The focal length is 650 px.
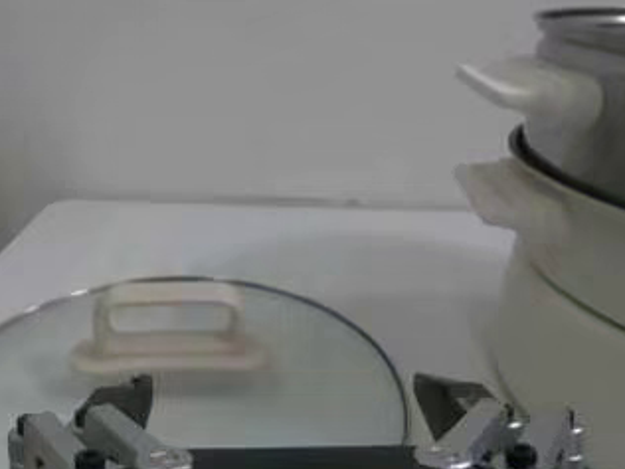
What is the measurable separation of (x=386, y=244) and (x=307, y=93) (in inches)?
6.86

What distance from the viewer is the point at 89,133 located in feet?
2.196

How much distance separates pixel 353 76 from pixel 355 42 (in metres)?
0.033

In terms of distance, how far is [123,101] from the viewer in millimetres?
658

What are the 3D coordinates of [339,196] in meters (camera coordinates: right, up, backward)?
(0.027, 0.041, -0.711)

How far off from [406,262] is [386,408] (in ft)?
0.698

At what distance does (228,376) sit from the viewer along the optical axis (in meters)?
0.410

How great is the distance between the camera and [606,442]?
0.323 meters

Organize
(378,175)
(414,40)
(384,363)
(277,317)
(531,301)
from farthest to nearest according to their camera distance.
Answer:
1. (378,175)
2. (414,40)
3. (277,317)
4. (384,363)
5. (531,301)

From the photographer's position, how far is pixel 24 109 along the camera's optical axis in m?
0.656

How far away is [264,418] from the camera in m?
0.378

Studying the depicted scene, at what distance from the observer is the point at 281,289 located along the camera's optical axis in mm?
527

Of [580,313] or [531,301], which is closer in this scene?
[580,313]

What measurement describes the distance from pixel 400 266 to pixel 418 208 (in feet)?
0.483

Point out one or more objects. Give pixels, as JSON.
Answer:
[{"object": "cover", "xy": [165, 369]}]

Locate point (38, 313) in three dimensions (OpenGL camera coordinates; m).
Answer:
(-0.204, -0.059, -0.465)

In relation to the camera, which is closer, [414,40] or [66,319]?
[66,319]

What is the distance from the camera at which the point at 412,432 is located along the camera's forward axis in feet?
1.231
